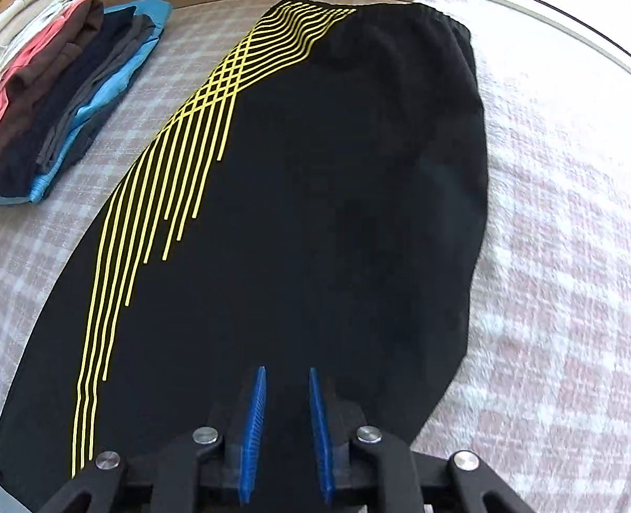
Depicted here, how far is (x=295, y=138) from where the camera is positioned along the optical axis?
0.638 feet

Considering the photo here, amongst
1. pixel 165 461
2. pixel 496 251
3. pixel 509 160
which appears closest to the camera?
pixel 165 461

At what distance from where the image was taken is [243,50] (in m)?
0.23

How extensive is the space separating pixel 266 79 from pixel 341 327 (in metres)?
0.19

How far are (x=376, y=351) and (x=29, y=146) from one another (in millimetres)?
314

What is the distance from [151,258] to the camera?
0.17m

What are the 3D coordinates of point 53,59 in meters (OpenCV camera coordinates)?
(-0.238, -0.199, 0.188)

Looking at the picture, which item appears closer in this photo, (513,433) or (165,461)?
(165,461)

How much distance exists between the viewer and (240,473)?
0.06 m

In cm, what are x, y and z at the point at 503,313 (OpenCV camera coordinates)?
(10.6, 2.9, 15.8)

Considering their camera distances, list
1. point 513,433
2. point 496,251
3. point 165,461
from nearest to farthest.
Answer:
point 165,461, point 513,433, point 496,251

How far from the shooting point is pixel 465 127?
0.19 metres

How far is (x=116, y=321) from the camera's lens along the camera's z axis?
0.16 m

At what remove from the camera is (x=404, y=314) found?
0.15 metres

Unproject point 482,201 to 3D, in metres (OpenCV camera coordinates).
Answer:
(0.101, -0.035, 0.176)

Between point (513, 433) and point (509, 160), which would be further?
point (509, 160)

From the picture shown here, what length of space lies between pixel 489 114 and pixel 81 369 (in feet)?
1.12

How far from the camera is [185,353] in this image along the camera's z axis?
150 mm

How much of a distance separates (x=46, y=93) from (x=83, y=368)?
252mm

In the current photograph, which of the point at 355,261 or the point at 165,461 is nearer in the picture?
the point at 165,461

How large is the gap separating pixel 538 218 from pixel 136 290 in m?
0.26

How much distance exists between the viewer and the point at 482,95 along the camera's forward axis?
22.5 centimetres
